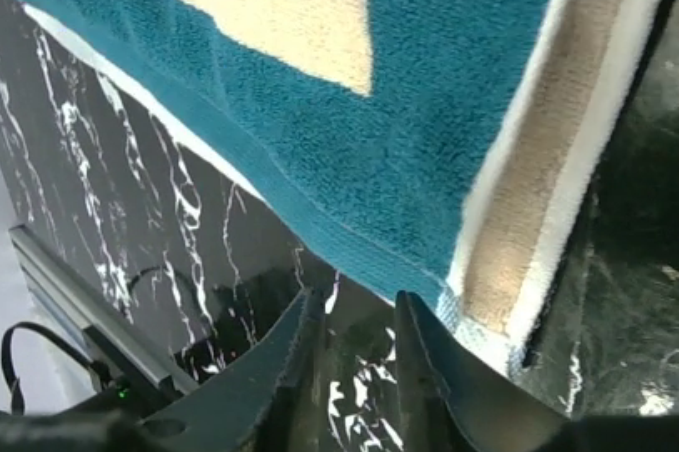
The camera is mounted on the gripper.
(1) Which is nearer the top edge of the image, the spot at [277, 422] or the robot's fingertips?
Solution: the robot's fingertips
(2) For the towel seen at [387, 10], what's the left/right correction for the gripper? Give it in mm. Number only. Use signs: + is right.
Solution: 7
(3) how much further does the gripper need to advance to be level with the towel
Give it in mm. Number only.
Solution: 56
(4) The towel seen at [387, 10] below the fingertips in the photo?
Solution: no
